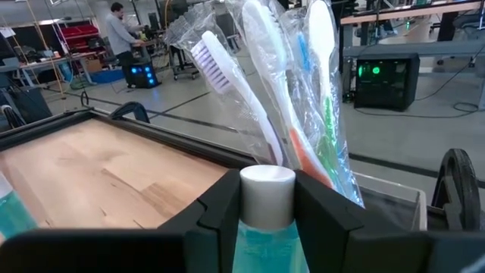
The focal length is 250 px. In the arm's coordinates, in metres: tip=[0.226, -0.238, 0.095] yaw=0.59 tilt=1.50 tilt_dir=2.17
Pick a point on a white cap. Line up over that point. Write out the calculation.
White cap: pixel (267, 179)
Going straight down, the gripper lands at: (266, 178)
Gap right in the picture ≈ 0.000 m
Gap up in the picture ≈ -0.016 m
Picture right, in the arm's axes = (cos(yaw), sin(yaw)) = (cos(0.59), sin(0.59)) = (0.831, 0.556)
Picture up, in the arm's axes = (-sin(yaw), cos(yaw)) = (-0.556, 0.831)
Move = gap right * picture right + gap up * picture up = 0.000 * (0.831, 0.556) + (-0.016) * (-0.556, 0.831) = (0.009, -0.013) m
New position = tip + move = (0.226, -0.238) + (0.009, -0.013) = (0.235, -0.251) m
Distance to move = sqrt(0.009^2 + (-0.013)^2) = 0.016 m
Already lined up (within 0.02 m)? 0.016 < 0.02, so yes
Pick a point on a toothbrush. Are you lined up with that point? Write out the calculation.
Toothbrush: pixel (220, 67)
Going straight down, the gripper lands at: (266, 178)
Gap right in the picture ≈ -0.015 m
Gap up in the picture ≈ 0.038 m
Picture right, in the arm's axes = (cos(yaw), sin(yaw)) = (cos(0.59), sin(0.59)) = (0.831, 0.556)
Picture up, in the arm's axes = (-sin(yaw), cos(yaw)) = (-0.556, 0.831)
Move = gap right * picture right + gap up * picture up = -0.015 * (0.831, 0.556) + 0.038 * (-0.556, 0.831) = (-0.034, 0.023) m
New position = tip + move = (0.226, -0.238) + (-0.034, 0.023) = (0.192, -0.215) m
Distance to move = sqrt((-0.034)^2 + 0.023^2) = 0.041 m
Lined up (within 0.02 m)? 0.041 >= 0.02, so no
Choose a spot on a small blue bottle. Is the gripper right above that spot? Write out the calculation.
Small blue bottle: pixel (17, 222)
Going straight down, the gripper lands at: (266, 178)
Gap right in the picture ≈ -0.234 m
Gap up in the picture ≈ 0.081 m (measured in the arm's xy plane; from this camera angle, the point appears below the landing spot)
Picture right, in the arm's axes = (cos(yaw), sin(yaw)) = (cos(0.59), sin(0.59)) = (0.831, 0.556)
Picture up, in the arm's axes = (-sin(yaw), cos(yaw)) = (-0.556, 0.831)
Move = gap right * picture right + gap up * picture up = -0.234 * (0.831, 0.556) + 0.081 * (-0.556, 0.831) = (-0.239, -0.063) m
New position = tip + move = (0.226, -0.238) + (-0.239, -0.063) = (-0.013, -0.301) m
Distance to move = sqrt((-0.239)^2 + (-0.063)^2) = 0.247 m
Lined up (within 0.02 m)? 0.247 >= 0.02, so no
